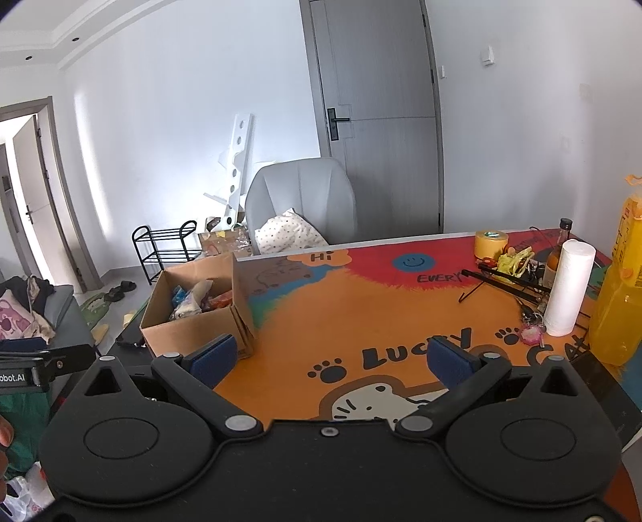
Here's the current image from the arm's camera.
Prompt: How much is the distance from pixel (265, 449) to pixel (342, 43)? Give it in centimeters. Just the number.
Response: 220.3

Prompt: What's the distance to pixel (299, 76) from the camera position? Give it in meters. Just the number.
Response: 1.746

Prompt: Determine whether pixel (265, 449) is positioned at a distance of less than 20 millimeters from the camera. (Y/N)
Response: N

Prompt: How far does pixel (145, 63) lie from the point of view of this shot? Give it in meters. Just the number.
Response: 1.628

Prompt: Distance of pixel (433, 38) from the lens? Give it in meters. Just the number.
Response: 1.527

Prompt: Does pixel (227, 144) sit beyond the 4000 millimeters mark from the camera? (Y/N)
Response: N

